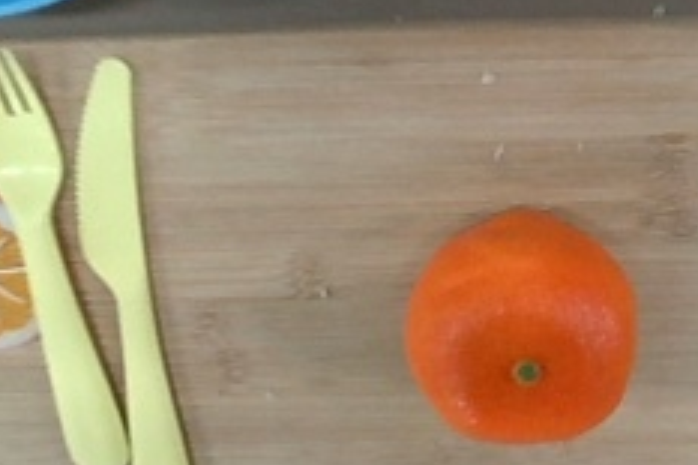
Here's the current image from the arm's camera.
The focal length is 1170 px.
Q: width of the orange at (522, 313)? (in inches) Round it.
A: ~3 in.
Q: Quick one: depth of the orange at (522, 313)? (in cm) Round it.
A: ~34 cm.
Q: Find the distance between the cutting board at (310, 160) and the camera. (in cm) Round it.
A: ~38 cm.
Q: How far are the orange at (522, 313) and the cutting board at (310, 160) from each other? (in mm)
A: ~94 mm.
